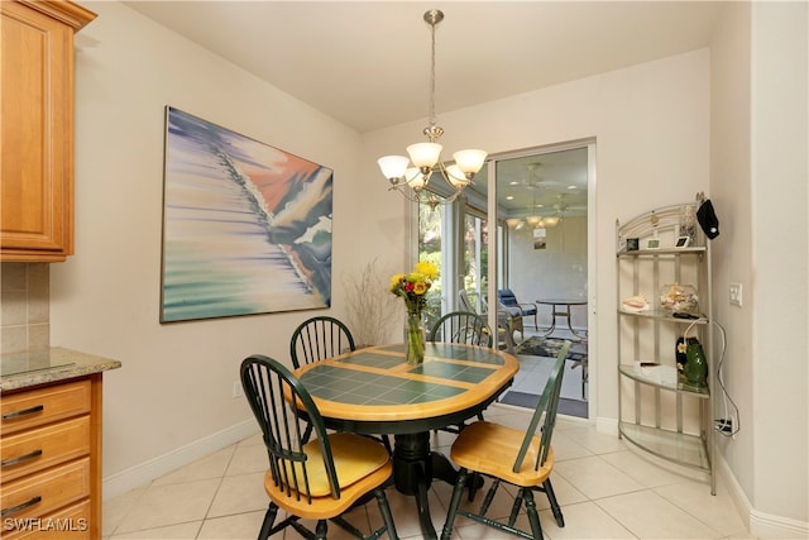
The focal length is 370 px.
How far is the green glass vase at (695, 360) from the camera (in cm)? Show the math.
Edges: (697, 338), (693, 387)
Actual size ≈ 30.2 cm
Size in pixels = √((697 − 693)² + (387 − 338)²) = 49 px
Distance = focal length × actual size ÷ size in pixels = 370 × 30.2 ÷ 49 = 228.0 cm
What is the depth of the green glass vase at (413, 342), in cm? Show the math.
Edges: (414, 313), (416, 364)
Actual size ≈ 29.3 cm
Size in pixels = √((416 − 414)² + (364 − 313)²) = 51 px
Distance = focal length × actual size ÷ size in pixels = 370 × 29.3 ÷ 51 = 212.6 cm
